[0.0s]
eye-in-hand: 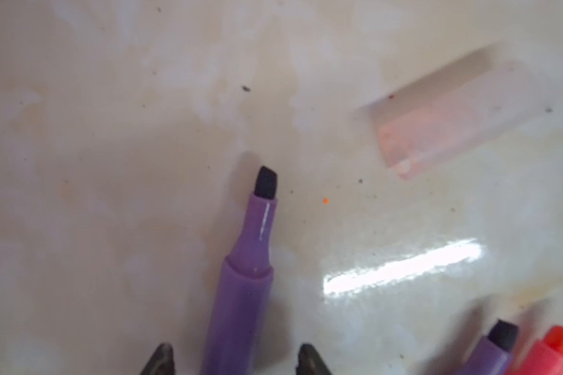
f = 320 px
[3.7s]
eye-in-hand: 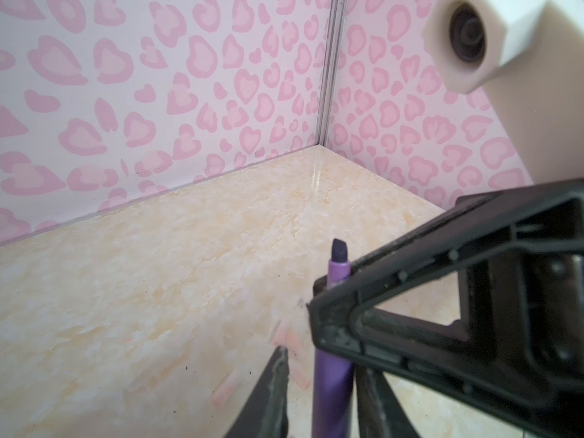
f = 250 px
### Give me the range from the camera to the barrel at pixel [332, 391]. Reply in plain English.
8.7 centimetres, roughly.

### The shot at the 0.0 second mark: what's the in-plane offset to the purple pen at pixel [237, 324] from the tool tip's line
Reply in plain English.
0.2 centimetres right and 1.2 centimetres up, then it's aligned.

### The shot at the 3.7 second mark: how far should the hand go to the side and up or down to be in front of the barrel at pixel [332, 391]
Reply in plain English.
The offset is 0.5 centimetres right and 0.3 centimetres down.

